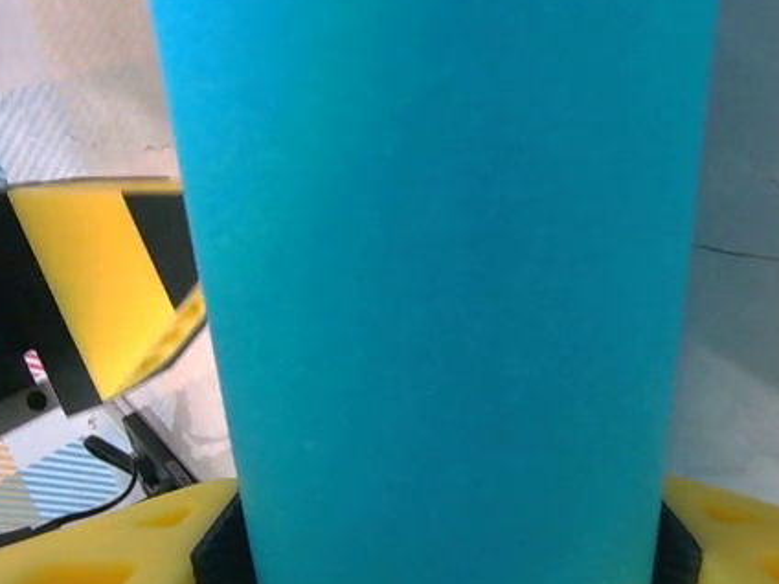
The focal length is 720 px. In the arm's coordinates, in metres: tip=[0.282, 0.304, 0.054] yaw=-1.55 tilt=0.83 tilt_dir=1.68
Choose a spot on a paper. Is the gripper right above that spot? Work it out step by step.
Paper: pixel (441, 166)
Where the gripper would land: (443, 513)
Error right in the picture ≈ 0.010 m
Error up in the picture ≈ 0.056 m
Picture right, in the arm's axes = (cos(yaw), sin(yaw)) = (cos(-1.55), sin(-1.55)) = (0.021, -1.000)
Picture up, in the arm's axes = (-sin(yaw), cos(yaw)) = (1.000, 0.021)
Move = error right × picture right + error up × picture up = 0.010 × (0.021, -1.000) + 0.056 × (1.000, 0.021) = (0.056, -0.009) m
Target = tip + move = (0.282, 0.304) + (0.056, -0.009) = (0.338, 0.295) m
Length of the move = √(0.056² + (-0.009)²) = 0.057 m
Lined up (within 0.02 m)? 0.057 ≥ 0.02, so no
